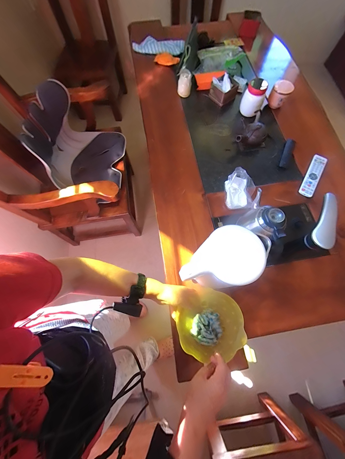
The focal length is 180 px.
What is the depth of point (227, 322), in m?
0.499
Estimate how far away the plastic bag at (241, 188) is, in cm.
67.6
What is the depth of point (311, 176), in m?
0.703
